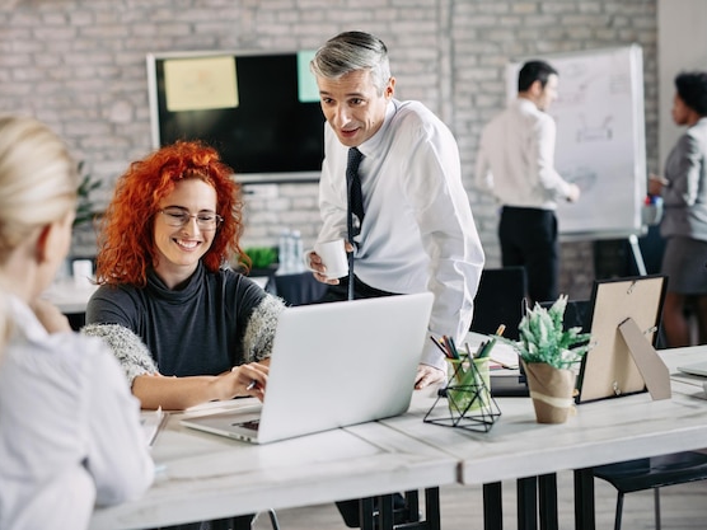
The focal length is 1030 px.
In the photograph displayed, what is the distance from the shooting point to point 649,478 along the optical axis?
247 centimetres

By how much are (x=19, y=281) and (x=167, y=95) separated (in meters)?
5.19

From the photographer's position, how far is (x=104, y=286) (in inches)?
89.5

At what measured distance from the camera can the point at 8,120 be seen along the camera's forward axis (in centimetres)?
131

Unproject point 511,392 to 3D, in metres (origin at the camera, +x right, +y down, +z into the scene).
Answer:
(0.32, 0.26, 2.08)

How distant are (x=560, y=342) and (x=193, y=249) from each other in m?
0.87

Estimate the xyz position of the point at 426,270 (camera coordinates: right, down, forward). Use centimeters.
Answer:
(20, 1, 275)

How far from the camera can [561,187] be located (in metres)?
5.47

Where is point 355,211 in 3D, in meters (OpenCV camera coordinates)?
(0.01, -0.14, 2.73)

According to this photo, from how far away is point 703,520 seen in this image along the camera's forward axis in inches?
136

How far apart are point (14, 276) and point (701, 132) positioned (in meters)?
4.56

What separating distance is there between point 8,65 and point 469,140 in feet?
9.60

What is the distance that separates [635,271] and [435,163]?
13.7ft

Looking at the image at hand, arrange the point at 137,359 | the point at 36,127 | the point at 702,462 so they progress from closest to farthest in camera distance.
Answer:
1. the point at 36,127
2. the point at 137,359
3. the point at 702,462

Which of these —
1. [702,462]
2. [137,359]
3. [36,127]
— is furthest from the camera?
[702,462]

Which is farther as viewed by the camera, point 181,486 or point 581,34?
point 581,34

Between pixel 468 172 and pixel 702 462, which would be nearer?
pixel 702 462

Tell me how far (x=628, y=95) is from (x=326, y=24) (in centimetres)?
191

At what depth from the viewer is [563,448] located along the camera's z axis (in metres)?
1.67

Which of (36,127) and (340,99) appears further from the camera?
(340,99)

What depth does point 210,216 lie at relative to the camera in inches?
91.9

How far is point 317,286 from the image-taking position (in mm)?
4133

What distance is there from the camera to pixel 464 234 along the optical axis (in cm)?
242
